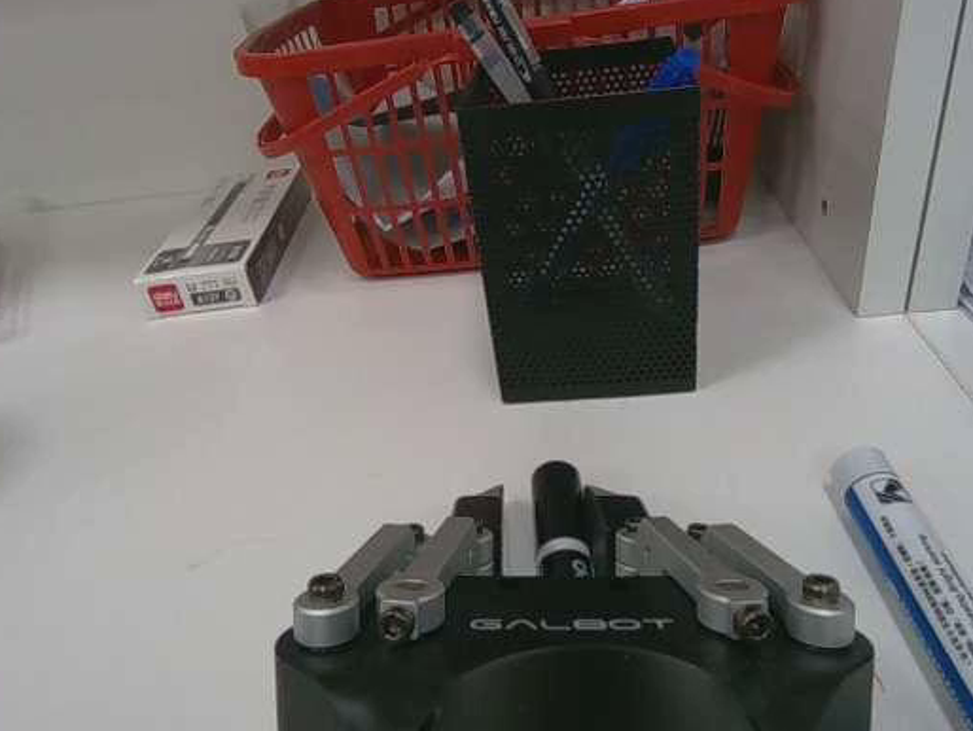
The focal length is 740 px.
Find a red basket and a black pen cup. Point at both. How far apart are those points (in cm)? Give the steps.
Red basket: at (349, 74), depth ~ 30.2 cm
Black pen cup: at (593, 239), depth ~ 23.7 cm
Difference in the image plane ~ 12.0 cm
Depth difference = 30.2 - 23.7 = 6.5 cm
Distance = sqrt(difference in the image plane**2 + depth difference**2) = sqrt(12.0**2 + 6.5**2) = 13.6 cm
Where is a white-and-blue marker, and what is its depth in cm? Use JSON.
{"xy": [936, 603], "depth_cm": 16.9}
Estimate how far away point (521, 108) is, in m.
0.215
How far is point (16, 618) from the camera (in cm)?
21.8
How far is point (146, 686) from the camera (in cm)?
19.4
